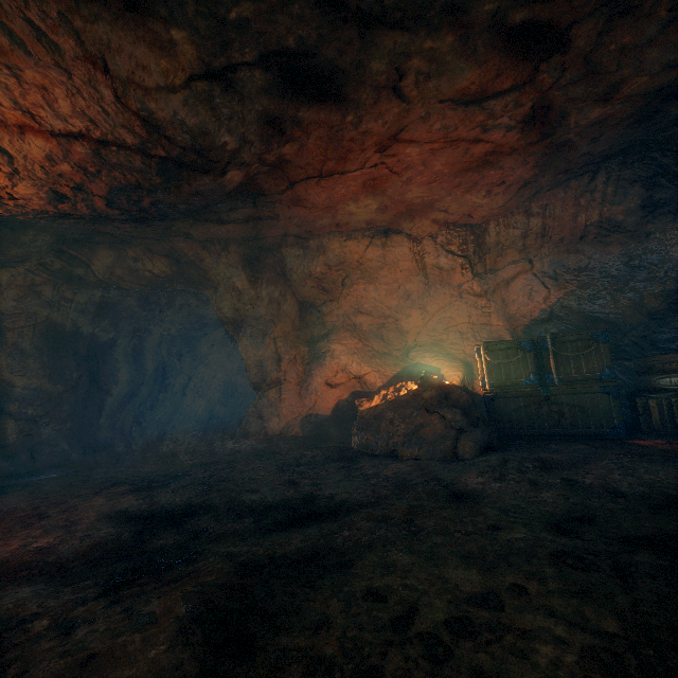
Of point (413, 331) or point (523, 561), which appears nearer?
point (523, 561)

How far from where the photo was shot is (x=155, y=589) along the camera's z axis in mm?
2516

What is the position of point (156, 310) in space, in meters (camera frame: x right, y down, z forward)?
(-6.99, -1.07, 12.97)

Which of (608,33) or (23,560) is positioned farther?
(608,33)

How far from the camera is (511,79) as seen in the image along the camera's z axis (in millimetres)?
4223

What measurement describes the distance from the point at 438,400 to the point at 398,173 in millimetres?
4290

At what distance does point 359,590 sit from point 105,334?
41.8 ft

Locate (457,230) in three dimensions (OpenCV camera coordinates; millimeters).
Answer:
(2973, -2733, 8531)

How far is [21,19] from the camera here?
3260 millimetres

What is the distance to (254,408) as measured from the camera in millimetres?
9359

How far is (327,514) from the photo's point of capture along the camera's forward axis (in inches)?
151

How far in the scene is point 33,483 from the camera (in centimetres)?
658

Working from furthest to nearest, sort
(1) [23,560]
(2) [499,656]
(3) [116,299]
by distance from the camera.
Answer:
(3) [116,299]
(1) [23,560]
(2) [499,656]

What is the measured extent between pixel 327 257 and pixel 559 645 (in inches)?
330

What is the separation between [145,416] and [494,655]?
16283mm

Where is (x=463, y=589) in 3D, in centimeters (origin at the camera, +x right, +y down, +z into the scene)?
(80, 161, 218)

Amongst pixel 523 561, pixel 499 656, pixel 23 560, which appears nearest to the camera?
pixel 499 656

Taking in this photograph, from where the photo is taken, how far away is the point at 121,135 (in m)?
4.13

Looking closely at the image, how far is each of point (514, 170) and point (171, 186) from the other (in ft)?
20.0

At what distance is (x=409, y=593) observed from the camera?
2189 mm

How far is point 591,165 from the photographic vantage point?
6.62 m

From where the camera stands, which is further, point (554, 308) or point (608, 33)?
point (554, 308)

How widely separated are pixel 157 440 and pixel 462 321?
9.38m
